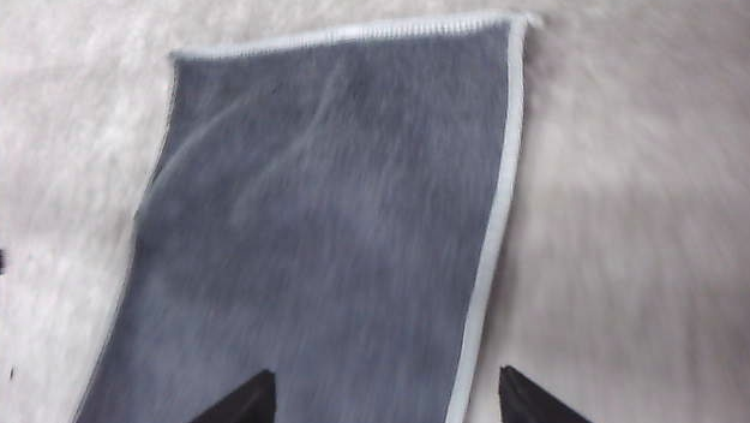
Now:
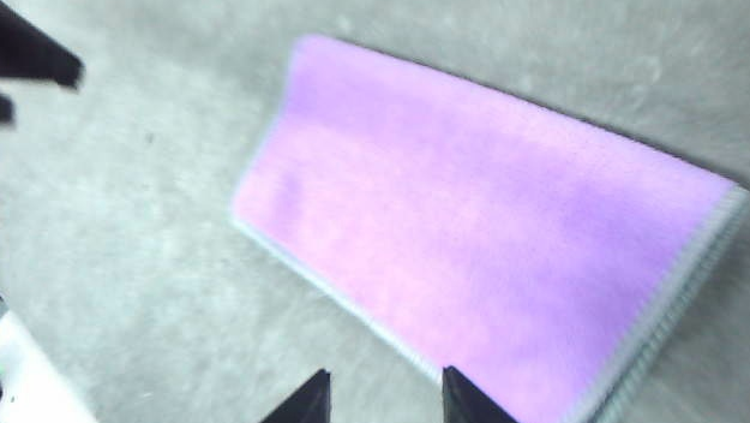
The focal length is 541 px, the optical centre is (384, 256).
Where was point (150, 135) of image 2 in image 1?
[12, 369]
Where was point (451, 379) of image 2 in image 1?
on the gripper
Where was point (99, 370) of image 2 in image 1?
out of view
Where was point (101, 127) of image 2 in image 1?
out of view
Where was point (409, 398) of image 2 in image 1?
out of view
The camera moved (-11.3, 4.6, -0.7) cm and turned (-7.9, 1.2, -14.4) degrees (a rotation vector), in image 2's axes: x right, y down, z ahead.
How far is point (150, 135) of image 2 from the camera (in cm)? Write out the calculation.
Same point in image 1: (12, 369)
Lens distortion: small
Without the rotation = (12, 369) rotated by (7.9, -1.2, 14.4) degrees = (-9, 197)
Shift in x = -9 - 150 = -159 px
Pixels from centre = -9 - 384 = -393 px
Depth = (focal length * move right - pixels from centre * move ahead) / shift = (541 * (-11.3) - (-393) * (-0.7)) / (-159) = (-6113.3 - 275.1) / (-159) = -6388.4 / (-159) = 40.2 cm
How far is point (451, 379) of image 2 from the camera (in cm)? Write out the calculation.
Same point in image 1: it moves with the camera, so can't triangulate
Depth ~ 11.7 cm
